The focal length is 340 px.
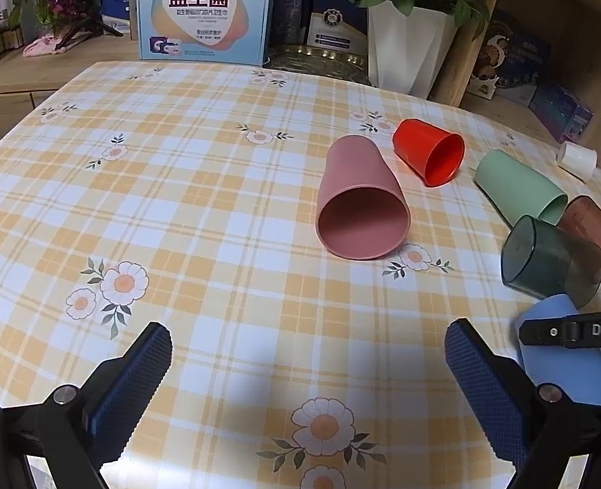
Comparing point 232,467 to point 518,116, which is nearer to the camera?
point 232,467

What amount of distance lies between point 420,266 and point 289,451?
18.4 cm

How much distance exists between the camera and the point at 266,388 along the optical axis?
0.653 ft

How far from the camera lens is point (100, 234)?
0.26 meters

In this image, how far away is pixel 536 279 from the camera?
244mm

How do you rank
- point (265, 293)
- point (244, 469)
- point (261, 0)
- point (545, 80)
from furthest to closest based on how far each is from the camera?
1. point (545, 80)
2. point (261, 0)
3. point (265, 293)
4. point (244, 469)

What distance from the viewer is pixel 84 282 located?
0.23 metres

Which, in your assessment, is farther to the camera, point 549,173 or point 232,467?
point 549,173

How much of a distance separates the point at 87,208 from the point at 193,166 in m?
0.12

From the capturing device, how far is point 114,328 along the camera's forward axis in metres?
0.21

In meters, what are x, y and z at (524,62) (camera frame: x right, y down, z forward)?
(0.579, -0.460, 0.644)

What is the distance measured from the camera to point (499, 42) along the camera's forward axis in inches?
22.48

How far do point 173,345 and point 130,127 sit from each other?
287 millimetres

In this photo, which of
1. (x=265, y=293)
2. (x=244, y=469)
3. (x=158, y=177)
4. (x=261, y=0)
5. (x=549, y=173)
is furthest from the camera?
(x=261, y=0)

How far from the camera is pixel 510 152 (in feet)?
1.52

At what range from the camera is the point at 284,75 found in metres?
0.51

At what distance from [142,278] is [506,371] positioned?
237mm

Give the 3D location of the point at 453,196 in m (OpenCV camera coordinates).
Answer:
(0.172, -0.052, 0.353)

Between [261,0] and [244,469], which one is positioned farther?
[261,0]

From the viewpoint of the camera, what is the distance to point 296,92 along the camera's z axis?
1.540ft

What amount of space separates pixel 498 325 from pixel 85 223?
0.37 m

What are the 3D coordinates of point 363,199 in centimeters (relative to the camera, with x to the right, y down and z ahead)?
(5.7, -4.0, 30.2)

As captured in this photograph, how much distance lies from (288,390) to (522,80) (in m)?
0.93
